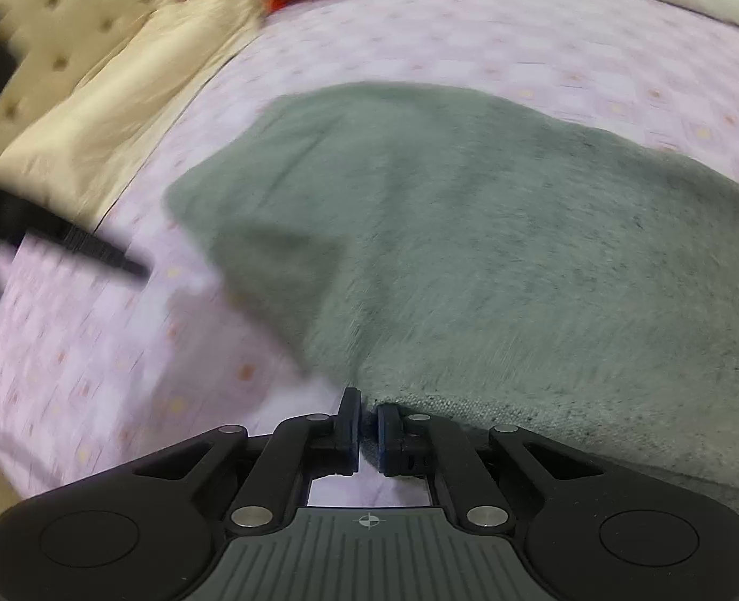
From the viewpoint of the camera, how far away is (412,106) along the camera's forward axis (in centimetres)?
27.5

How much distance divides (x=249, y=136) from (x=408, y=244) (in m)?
0.226

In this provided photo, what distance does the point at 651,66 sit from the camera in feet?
0.835

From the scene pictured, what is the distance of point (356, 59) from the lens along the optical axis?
36.6 centimetres

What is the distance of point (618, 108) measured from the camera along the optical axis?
0.765ft

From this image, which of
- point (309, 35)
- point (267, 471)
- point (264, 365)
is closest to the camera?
point (267, 471)

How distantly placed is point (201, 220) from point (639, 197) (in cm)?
29.8

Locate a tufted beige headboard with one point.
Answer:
[67, 24]

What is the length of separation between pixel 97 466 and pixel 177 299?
0.143 m

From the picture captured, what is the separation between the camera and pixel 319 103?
31.5 centimetres

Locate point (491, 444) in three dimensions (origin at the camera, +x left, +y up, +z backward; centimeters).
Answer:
(-2.8, -3.3, -8.4)

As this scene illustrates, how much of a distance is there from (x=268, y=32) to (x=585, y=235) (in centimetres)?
60.7

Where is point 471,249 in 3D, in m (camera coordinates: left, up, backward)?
(-0.048, 0.024, -0.182)

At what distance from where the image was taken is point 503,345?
0.503 feet

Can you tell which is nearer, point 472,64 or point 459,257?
point 459,257

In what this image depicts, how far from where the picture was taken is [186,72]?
470mm

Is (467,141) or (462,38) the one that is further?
(462,38)

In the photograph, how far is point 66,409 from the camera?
0.259m
